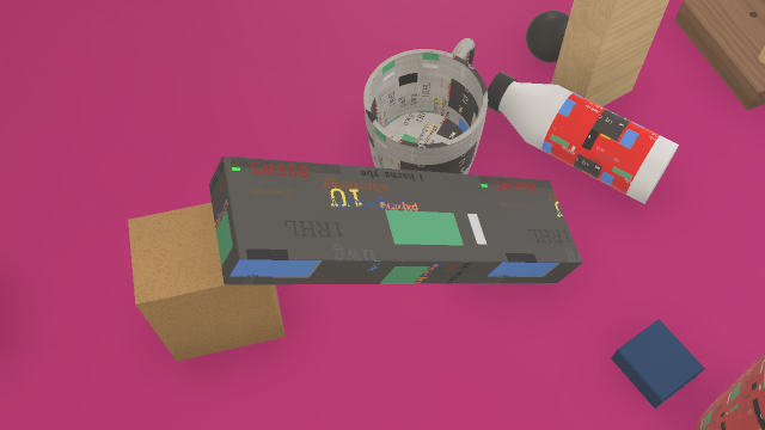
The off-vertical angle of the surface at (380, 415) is 90°.
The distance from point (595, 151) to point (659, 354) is 15.3cm.
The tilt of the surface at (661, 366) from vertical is 90°.
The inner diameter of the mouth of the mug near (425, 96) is 8.2cm.
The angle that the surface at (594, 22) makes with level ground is 90°.
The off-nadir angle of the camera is 29°.
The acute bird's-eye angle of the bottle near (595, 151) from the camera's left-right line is 34°.
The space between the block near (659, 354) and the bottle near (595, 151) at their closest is 9.2cm.
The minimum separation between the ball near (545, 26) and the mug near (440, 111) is 5.5cm.
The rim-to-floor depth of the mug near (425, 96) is 6.8cm.
